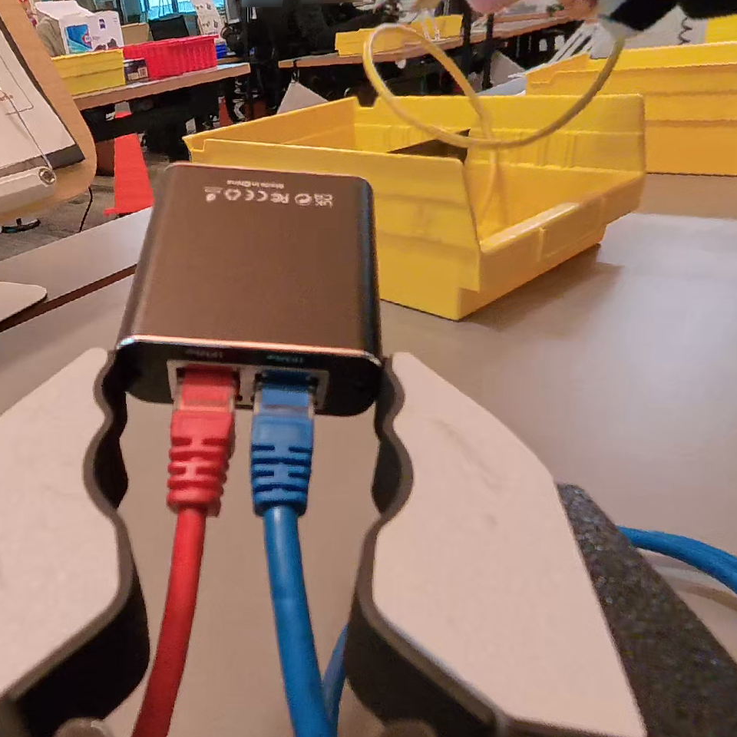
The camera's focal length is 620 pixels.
(1) Estimate depth: the spot at pixel (570, 240).
Solution: ~459 millimeters.
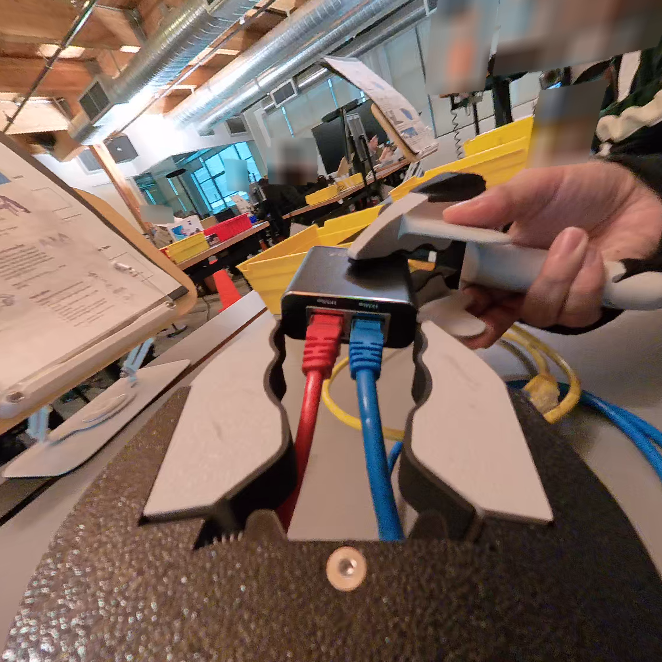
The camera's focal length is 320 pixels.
(2) Estimate depth: the spot at pixel (591, 520).
Solution: ~54 millimeters.
